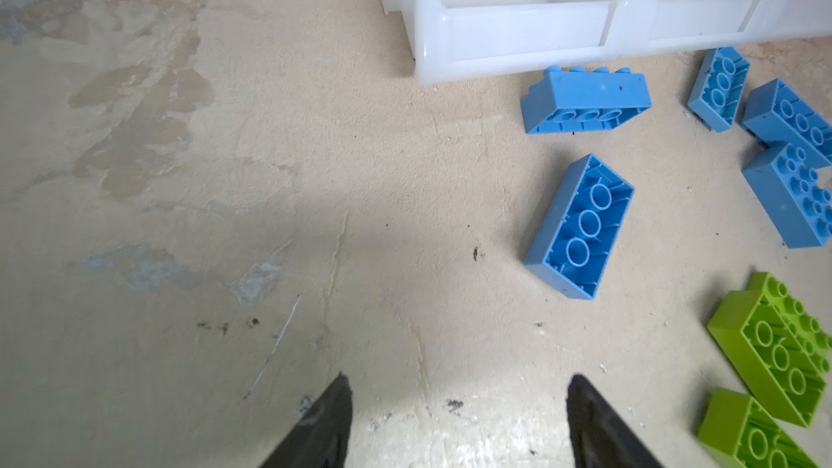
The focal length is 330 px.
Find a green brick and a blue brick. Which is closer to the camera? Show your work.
Green brick: at (748, 327), depth: about 19.4 cm
Blue brick: at (572, 247), depth: about 16.9 cm
Comparison: 16.9 < 19.4
Closer: blue brick
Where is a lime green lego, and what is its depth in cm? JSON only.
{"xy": [741, 435], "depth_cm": 17.7}
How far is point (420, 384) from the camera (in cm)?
15.0
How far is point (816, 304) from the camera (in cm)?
24.0
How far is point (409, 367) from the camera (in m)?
0.15
